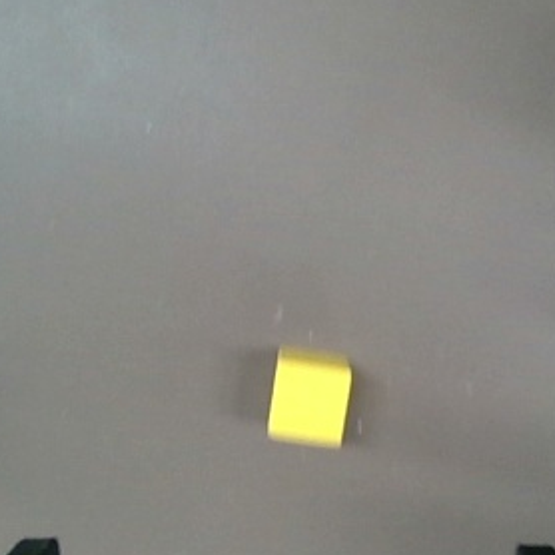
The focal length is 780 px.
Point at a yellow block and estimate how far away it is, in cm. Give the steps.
Location: (312, 380)
Opposite edges: (303, 444), (316, 351)
Span in the image = √((316 − 303)² + (444 − 351)²) = 94 px
Actual span ≈ 6.3 cm
Depth = focal length × actual span / span in the image = 780 × 6.3 / 94 = 52.3 cm
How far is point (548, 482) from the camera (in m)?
0.568
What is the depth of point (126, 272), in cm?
54.3
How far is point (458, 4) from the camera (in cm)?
53.2
